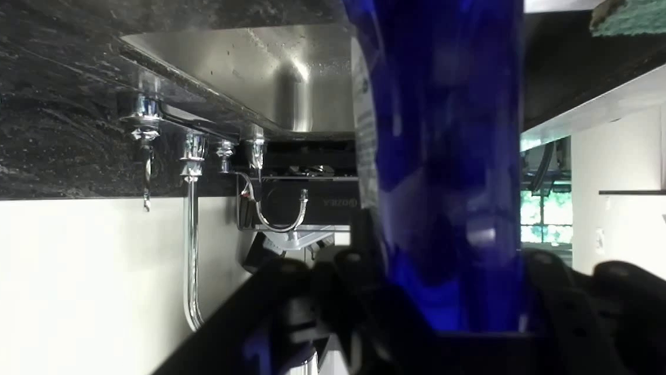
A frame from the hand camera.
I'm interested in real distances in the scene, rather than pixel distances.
Question: Calculate the distance from the spot at pixel x=3, y=209 to the spot at pixel x=12, y=343. Tell me briefly.
Answer: About 0.12 meters.

Question: Of the spot at pixel x=288, y=292 and the spot at pixel x=642, y=208, which one is farther from the camera? Tell me briefly.
Answer: That's the spot at pixel x=642, y=208.

Question: how far away is the spot at pixel x=12, y=343 from the camera in this shot
Tell me briefly.
Answer: It's about 0.39 meters away.

Question: How much is the distance from the spot at pixel x=642, y=208 to the spot at pixel x=615, y=144? Tell me briefly.
Answer: Estimated: 0.71 meters.

Question: Say the depth of the spot at pixel x=615, y=144. Tell me briefly.
Answer: Maybe 4.09 meters.

Question: What's the depth of the spot at pixel x=181, y=125 in this frame? Tell me briefly.
Answer: Depth: 0.49 meters.

Question: Is it the case that the spot at pixel x=536, y=6 lies farther from the camera than the spot at pixel x=3, y=209?
Answer: No.

